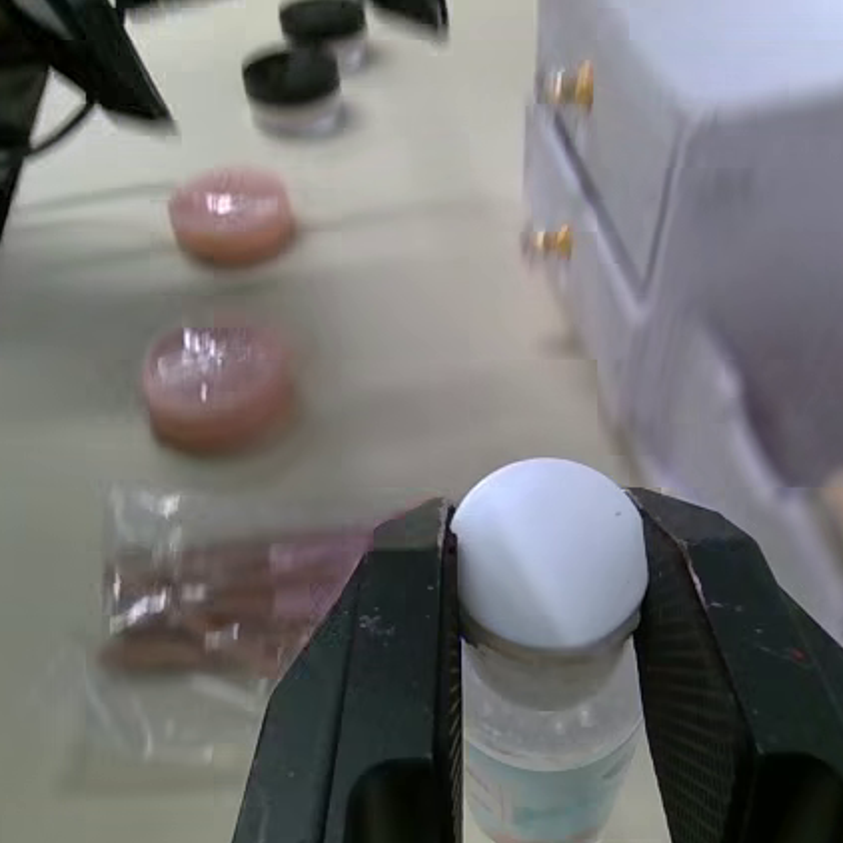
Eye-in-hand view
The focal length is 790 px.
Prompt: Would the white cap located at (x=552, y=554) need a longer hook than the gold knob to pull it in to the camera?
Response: No.

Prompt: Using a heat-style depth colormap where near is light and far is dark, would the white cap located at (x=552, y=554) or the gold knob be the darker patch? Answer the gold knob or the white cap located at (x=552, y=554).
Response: The gold knob.

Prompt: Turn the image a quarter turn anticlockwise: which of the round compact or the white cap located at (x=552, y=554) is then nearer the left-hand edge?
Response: The round compact.

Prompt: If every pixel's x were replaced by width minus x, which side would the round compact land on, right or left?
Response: Right.

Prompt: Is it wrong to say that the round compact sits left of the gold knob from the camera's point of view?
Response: No.

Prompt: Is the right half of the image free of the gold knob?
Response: No.

